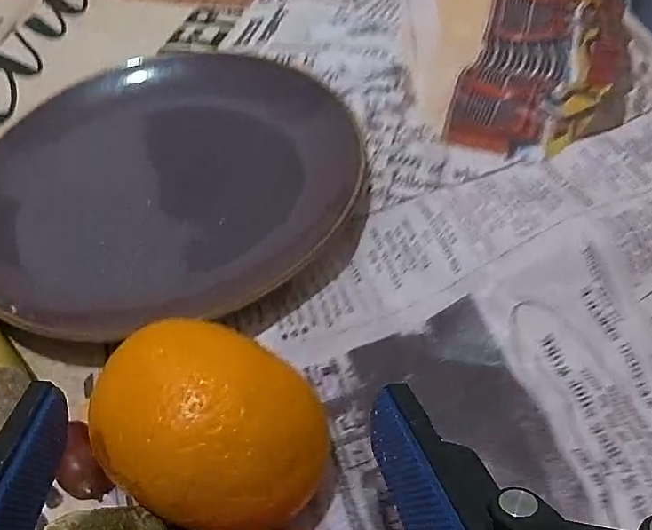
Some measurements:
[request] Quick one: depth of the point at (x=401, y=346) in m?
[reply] 0.195
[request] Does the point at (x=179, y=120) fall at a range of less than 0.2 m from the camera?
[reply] No.
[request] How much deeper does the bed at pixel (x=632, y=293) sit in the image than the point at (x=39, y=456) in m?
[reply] 0.117
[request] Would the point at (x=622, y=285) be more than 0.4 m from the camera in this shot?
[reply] No.
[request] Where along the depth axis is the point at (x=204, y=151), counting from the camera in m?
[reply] 0.257
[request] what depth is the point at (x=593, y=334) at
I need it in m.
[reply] 0.192
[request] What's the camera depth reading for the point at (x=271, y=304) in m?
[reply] 0.204
